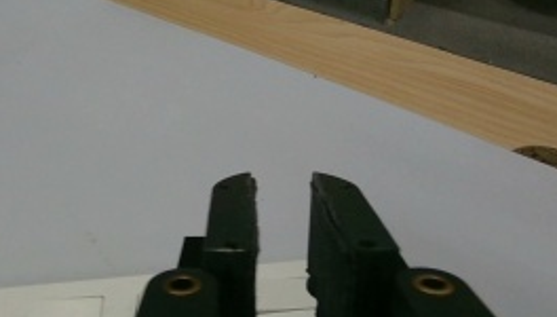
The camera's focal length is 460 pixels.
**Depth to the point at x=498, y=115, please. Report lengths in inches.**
It's 12.3 in away.

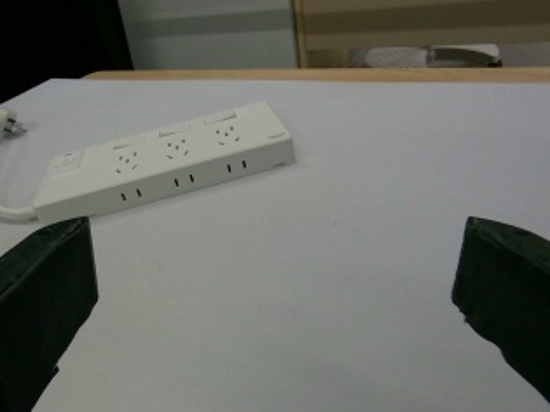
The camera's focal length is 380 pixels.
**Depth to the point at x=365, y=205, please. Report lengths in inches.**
It's 10.4 in away.

